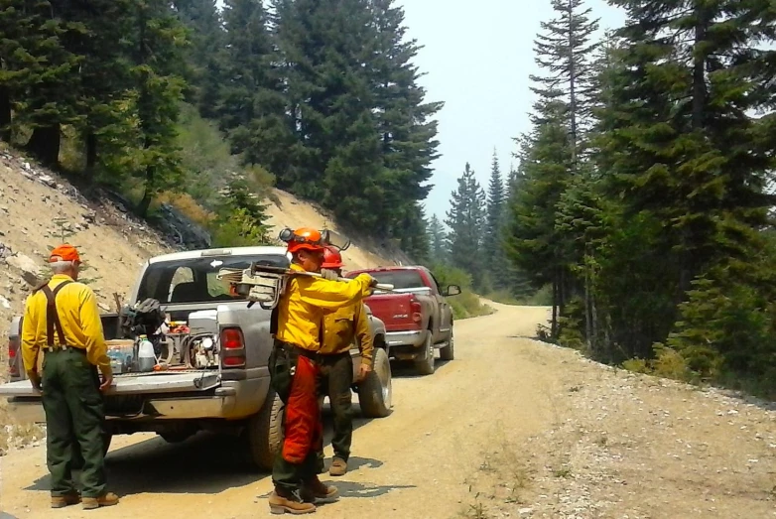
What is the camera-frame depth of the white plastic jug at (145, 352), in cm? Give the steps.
Opposite edges: (146, 338), (145, 371)
Physical span parallel to the image plane ≈ 29.5 cm
Span in the image = sqrt((146 - 145)^2 + (371 - 338)^2) = 33 px
Focal length ≈ 810 px
Depth = focal length * physical span / span in the image = 810 * 29.5 / 33 = 724.1 cm
